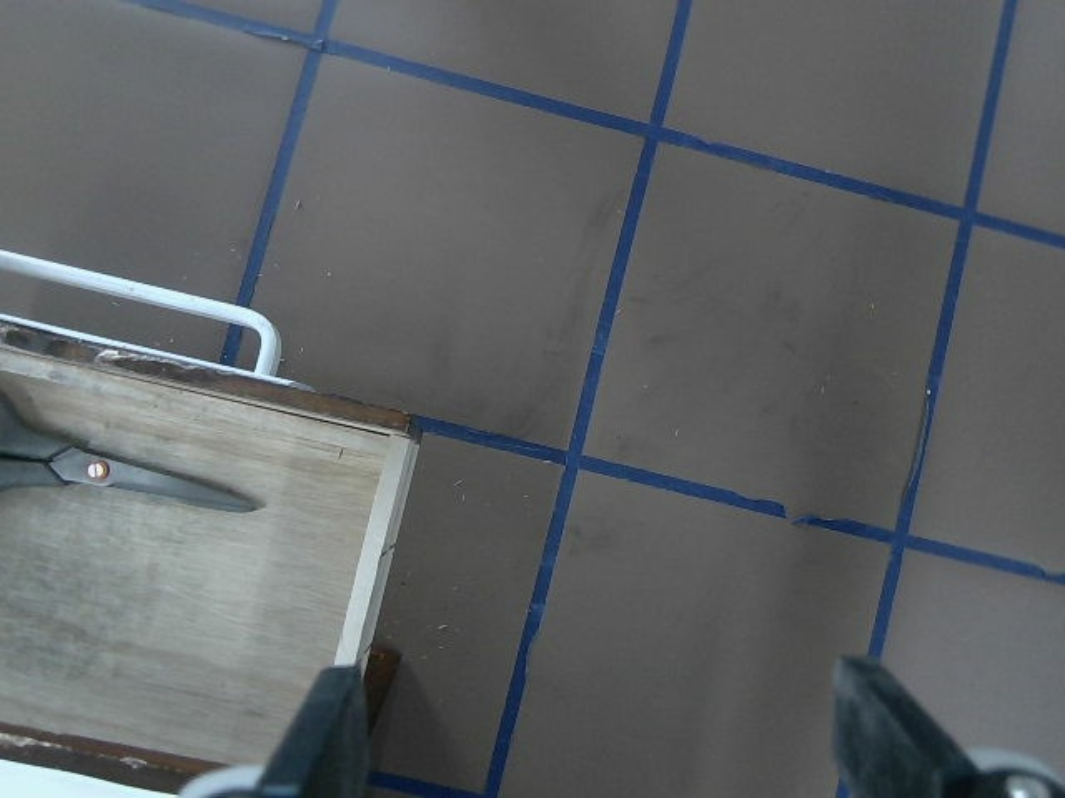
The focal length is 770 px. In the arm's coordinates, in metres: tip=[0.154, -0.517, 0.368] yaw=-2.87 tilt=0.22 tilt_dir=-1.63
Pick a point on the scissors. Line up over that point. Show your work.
Scissors: at (35, 458)
Spot straight below the gripper: (522, 541)
Gap right in the picture ~ -0.251 m
Gap up in the picture ~ 0.058 m
Picture right, in the arm's axes = (cos(yaw), sin(yaw)) = (cos(-2.87), sin(-2.87)) = (-0.963, -0.268)
Picture up, in the arm's axes = (-sin(yaw), cos(yaw)) = (0.268, -0.963)
Move = gap right * picture right + gap up * picture up = -0.251 * (-0.963, -0.268) + 0.058 * (0.268, -0.963) = (0.257, 0.011) m
Goal = tip + move = (0.154, -0.517) + (0.257, 0.011) = (0.411, -0.506) m
Length of the move = sqrt(0.257**2 + 0.011**2) = 0.257 m
Lined up already (within 0.02 m)? 0.257 >= 0.02, so no
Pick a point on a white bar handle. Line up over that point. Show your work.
White bar handle: at (45, 270)
Spot straight below the gripper: (522, 541)
Gap right in the picture ~ -0.234 m
Gap up in the picture ~ 0.148 m
Picture right, in the arm's axes = (cos(yaw), sin(yaw)) = (cos(-2.87), sin(-2.87)) = (-0.963, -0.268)
Picture up, in the arm's axes = (-sin(yaw), cos(yaw)) = (0.268, -0.963)
Move = gap right * picture right + gap up * picture up = -0.234 * (-0.963, -0.268) + 0.148 * (0.268, -0.963) = (0.265, -0.080) m
Goal = tip + move = (0.154, -0.517) + (0.265, -0.080) = (0.419, -0.597) m
Length of the move = sqrt(0.265**2 + (-0.080)**2) = 0.277 m
Lined up already (within 0.02 m)? 0.277 >= 0.02, so no
